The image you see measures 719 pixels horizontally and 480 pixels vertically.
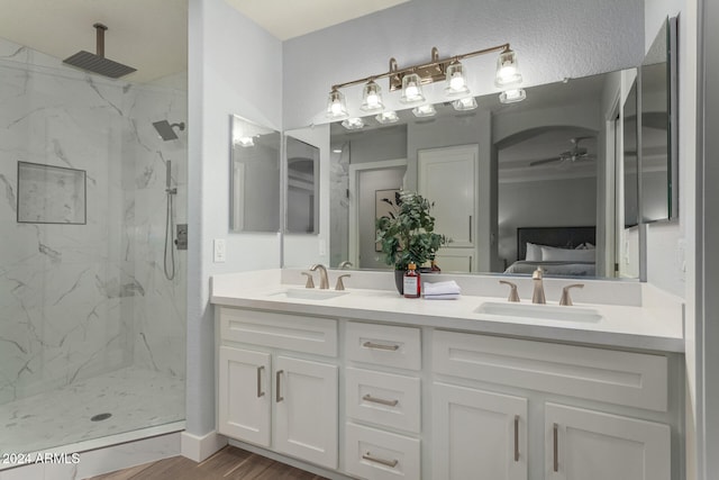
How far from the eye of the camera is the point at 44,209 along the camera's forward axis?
8.00 ft

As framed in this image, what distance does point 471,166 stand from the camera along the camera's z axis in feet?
6.35

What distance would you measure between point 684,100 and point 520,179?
2.52 feet

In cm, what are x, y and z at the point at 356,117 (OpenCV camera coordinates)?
(-2, -78, 229)

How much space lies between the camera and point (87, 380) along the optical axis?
8.29ft

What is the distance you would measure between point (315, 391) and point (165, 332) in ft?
4.55

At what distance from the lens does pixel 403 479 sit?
1474mm

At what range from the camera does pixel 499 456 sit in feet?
4.30

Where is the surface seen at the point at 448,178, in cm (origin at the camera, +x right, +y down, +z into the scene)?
(49, -34, 199)

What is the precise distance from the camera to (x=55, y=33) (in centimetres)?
236

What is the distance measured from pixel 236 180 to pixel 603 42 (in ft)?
6.64

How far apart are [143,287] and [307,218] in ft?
4.39

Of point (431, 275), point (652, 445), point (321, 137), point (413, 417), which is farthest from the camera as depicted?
point (321, 137)

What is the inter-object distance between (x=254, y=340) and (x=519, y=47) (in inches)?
80.0

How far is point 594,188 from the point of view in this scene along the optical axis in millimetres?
1684

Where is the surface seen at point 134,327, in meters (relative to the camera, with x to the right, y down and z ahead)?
(-1.68, 0.65, 2.69)

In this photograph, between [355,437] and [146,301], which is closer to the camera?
[355,437]

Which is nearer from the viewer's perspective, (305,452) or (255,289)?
(305,452)

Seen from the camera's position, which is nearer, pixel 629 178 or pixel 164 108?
pixel 629 178

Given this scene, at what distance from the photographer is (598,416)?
1.16 meters

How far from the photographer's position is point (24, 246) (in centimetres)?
238

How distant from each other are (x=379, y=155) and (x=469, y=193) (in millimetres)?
602

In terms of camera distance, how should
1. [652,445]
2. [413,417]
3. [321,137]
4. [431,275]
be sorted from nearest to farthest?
[652,445] < [413,417] < [431,275] < [321,137]
